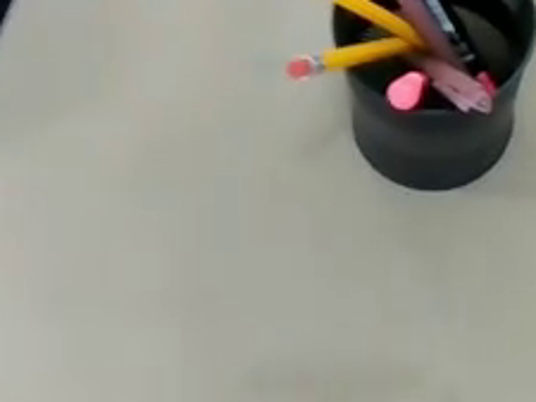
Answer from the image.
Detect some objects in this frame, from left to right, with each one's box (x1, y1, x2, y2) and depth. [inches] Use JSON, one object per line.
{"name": "yellow pencil", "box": [286, 38, 417, 78], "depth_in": 13.2}
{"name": "pink pen", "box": [386, 69, 429, 112], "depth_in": 12.2}

